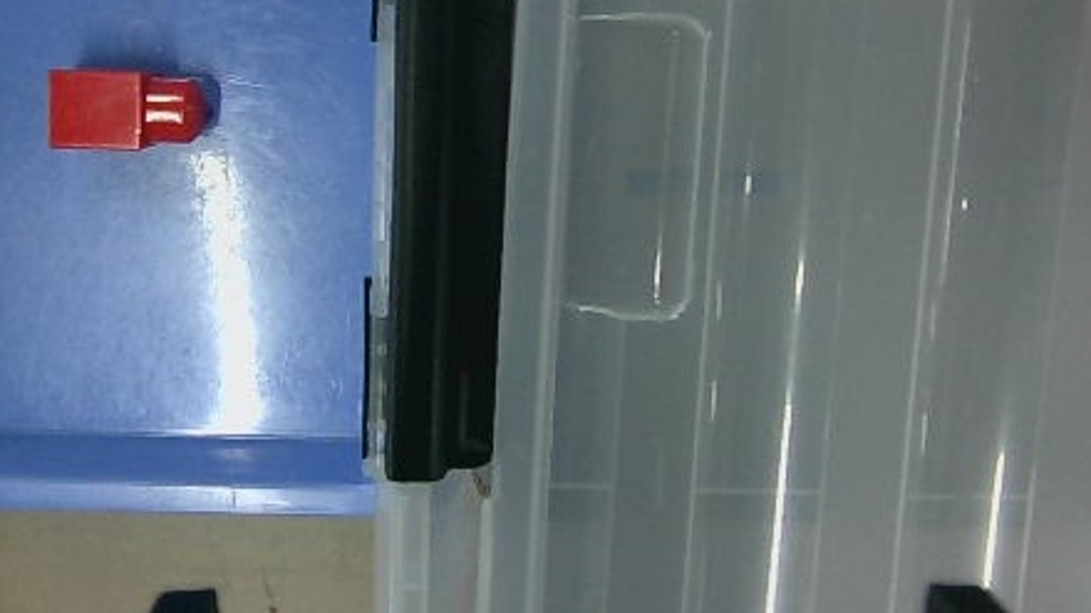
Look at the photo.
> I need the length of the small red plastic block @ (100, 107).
approx. 5.9 cm
